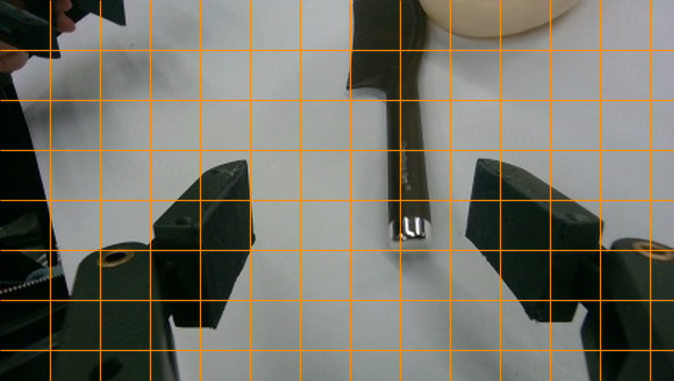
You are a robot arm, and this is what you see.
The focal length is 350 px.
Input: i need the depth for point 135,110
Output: 301 millimetres
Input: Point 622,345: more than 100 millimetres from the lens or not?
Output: no
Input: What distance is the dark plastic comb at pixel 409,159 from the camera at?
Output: 163 millimetres
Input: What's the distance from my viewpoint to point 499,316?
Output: 137 millimetres
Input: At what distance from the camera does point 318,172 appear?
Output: 202 millimetres
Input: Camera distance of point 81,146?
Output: 301 millimetres
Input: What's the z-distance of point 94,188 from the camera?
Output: 265 millimetres
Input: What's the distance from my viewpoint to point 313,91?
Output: 238 millimetres
